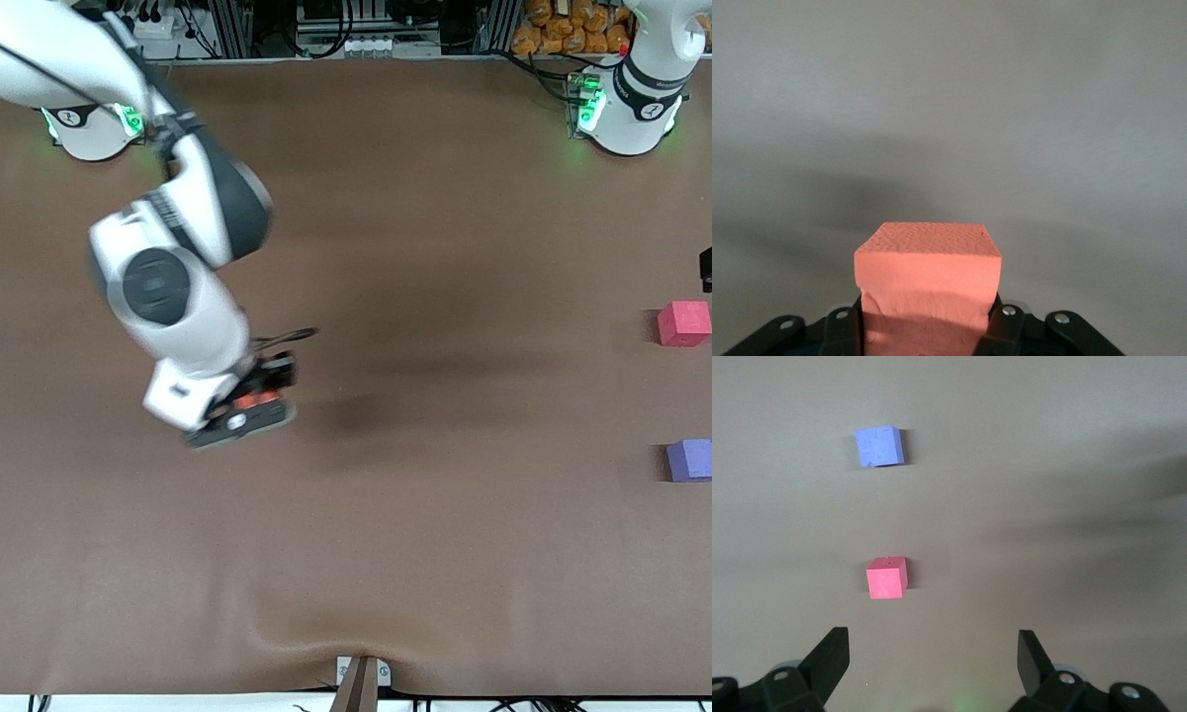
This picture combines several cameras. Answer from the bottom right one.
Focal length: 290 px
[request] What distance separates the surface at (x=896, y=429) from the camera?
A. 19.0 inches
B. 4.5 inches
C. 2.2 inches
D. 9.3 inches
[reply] A
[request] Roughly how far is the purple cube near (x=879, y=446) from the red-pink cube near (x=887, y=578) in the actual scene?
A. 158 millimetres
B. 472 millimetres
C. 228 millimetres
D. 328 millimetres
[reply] C
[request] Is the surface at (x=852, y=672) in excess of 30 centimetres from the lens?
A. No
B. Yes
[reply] B
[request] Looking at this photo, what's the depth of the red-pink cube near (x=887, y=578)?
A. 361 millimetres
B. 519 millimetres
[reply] B
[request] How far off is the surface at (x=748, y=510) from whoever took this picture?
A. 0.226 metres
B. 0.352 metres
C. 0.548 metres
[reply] C
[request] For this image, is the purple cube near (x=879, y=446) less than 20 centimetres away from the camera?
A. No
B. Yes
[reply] A
